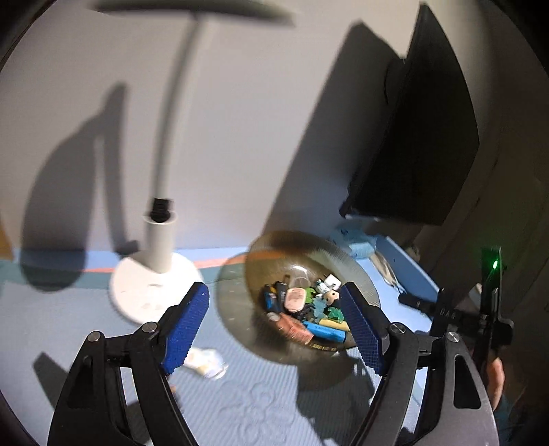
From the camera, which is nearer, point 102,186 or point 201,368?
point 201,368

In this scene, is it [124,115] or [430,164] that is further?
[430,164]

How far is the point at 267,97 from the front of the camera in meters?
0.29

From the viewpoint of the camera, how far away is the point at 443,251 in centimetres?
169.5

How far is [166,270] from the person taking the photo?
0.31 metres

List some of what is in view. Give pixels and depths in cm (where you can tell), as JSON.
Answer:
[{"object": "blue bar", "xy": [326, 331], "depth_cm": 31.0}, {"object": "pink box", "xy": [295, 326], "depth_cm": 27.5}, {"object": "black lighter", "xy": [271, 298], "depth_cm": 33.5}, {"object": "white desk lamp", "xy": [156, 281], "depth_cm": 29.2}, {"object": "ribbed amber glass bowl", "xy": [357, 274]}]

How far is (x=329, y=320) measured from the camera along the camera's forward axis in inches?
13.55

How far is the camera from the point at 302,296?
0.35 m

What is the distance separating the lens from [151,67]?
7.30 inches

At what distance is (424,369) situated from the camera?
30.2cm

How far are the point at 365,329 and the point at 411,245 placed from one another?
52.33 inches

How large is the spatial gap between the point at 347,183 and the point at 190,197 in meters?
0.38

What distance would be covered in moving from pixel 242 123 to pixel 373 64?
12.64 inches

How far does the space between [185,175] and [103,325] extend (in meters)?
0.27

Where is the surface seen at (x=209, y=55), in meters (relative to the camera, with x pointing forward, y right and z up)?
(0.212, -0.087, 0.244)

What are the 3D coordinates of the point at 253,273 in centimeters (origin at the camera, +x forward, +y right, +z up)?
(36.1, -3.1, -7.8)

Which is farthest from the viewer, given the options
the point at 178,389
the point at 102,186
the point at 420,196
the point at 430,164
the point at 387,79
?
the point at 420,196

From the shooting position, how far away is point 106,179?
24.9 centimetres
